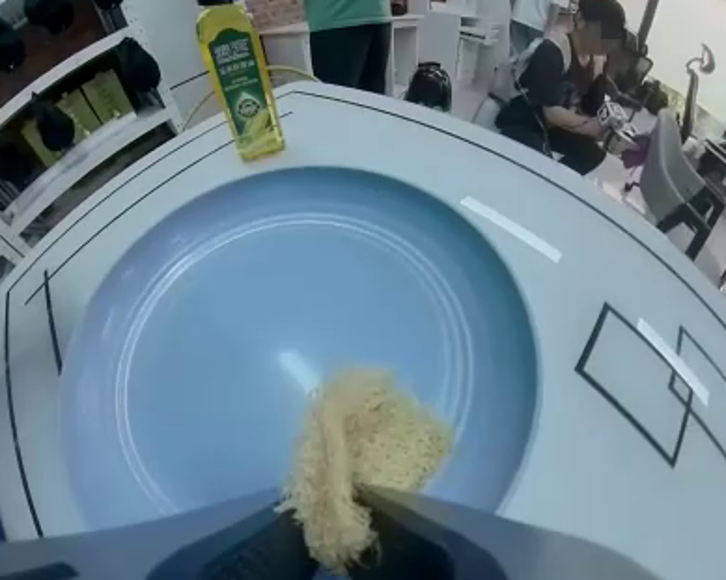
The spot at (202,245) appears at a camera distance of one hundred ninety-one millimetres.
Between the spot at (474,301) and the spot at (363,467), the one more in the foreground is the spot at (363,467).
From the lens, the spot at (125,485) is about ninety-two millimetres away.
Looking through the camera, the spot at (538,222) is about two hundred fifteen millimetres away.
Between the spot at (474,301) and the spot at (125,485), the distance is two hundred eleven millimetres.
